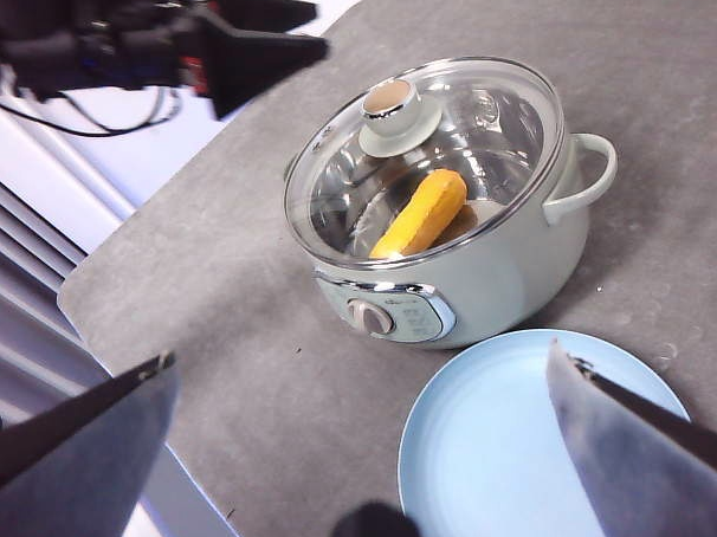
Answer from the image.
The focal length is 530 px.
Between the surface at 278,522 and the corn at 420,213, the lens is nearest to the surface at 278,522.
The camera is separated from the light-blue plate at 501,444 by thirty-nine centimetres.
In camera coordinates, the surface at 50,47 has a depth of thirty-one centimetres.
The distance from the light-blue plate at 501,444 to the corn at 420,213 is twenty centimetres.
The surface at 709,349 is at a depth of thirty-eight centimetres.
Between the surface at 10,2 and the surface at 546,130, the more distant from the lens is the surface at 546,130.
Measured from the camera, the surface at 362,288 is forty centimetres away.
